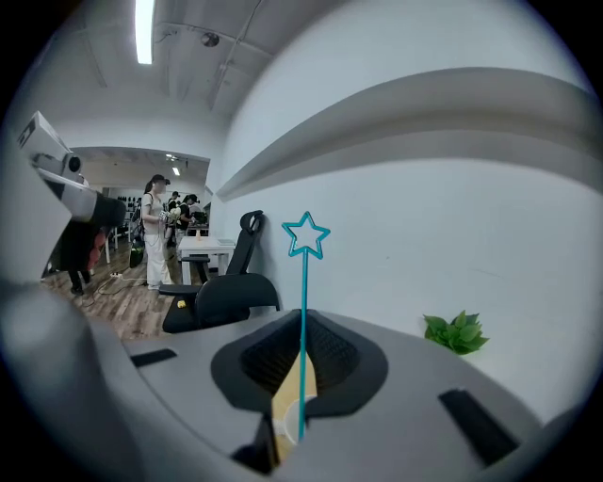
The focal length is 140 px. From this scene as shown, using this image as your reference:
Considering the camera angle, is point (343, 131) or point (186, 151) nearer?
point (343, 131)

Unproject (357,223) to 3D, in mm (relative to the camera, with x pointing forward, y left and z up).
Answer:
(481, -192, 59)

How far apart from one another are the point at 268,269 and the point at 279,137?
2.679ft

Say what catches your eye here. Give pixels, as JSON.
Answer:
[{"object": "thin teal star stick", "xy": [304, 311]}]

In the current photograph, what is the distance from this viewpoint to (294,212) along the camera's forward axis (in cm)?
76.3

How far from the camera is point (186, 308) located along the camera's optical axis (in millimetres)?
788

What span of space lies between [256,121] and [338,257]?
1178mm

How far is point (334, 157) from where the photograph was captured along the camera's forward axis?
0.553 metres

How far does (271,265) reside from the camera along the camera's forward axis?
0.942 metres

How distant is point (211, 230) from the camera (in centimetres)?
265.3

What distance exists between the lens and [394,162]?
37.3 centimetres

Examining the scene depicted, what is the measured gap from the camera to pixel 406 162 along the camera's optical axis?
0.343 meters

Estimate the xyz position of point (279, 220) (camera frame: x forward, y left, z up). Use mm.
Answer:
(879, 148, 123)

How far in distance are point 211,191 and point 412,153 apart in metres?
3.151

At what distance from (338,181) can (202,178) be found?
7023 mm

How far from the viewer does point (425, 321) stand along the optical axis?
0.970 ft

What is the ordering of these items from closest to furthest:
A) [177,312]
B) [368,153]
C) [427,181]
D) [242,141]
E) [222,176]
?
1. [427,181]
2. [368,153]
3. [177,312]
4. [242,141]
5. [222,176]

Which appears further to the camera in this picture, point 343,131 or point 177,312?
point 177,312
